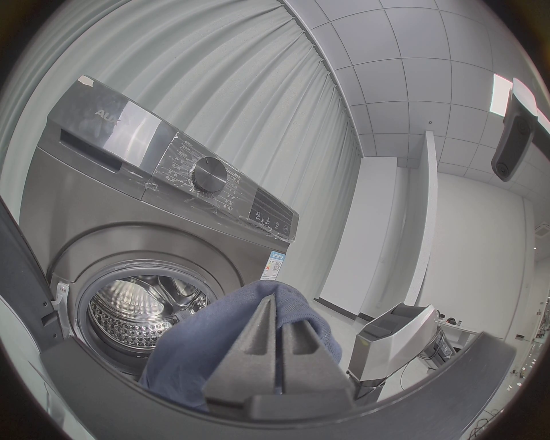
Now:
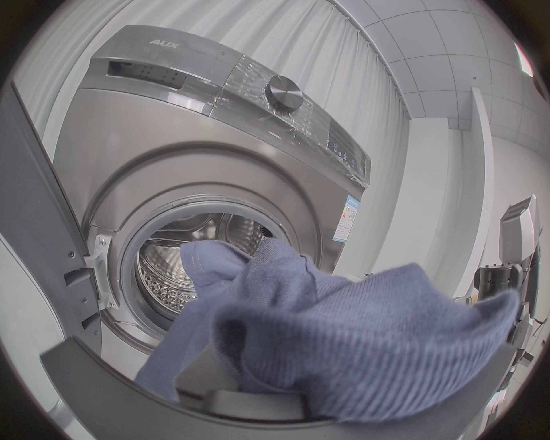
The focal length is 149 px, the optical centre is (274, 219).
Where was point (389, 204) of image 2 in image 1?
[335, 235]
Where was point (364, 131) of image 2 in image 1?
[315, 170]
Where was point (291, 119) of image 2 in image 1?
[214, 198]
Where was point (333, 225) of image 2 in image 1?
[255, 277]
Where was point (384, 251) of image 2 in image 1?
[330, 277]
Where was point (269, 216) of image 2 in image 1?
[194, 276]
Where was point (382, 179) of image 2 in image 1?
[329, 213]
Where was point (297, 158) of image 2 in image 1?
[219, 229]
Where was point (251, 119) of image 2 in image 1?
[178, 200]
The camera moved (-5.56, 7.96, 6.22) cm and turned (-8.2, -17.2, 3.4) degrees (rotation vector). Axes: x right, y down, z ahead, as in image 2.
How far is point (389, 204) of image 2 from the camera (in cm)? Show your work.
In image 1: (335, 235)
Lens distortion: too large to triangulate
Depth by eye ≈ 170.5 cm
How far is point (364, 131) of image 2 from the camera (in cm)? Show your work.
In image 1: (315, 170)
Lens distortion: too large to triangulate
Depth by eye ≈ 111.2 cm
